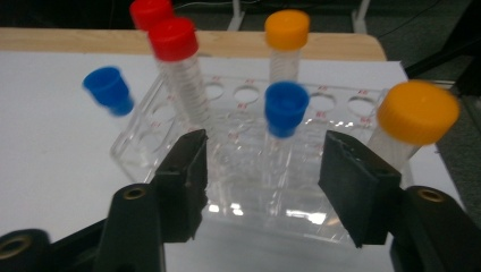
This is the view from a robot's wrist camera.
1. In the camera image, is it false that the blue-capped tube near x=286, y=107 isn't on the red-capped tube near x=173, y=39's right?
Yes
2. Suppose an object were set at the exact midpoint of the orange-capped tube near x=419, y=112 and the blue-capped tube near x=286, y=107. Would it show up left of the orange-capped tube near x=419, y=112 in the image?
Yes
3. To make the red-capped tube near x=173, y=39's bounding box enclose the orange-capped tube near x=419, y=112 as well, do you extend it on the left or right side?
Right
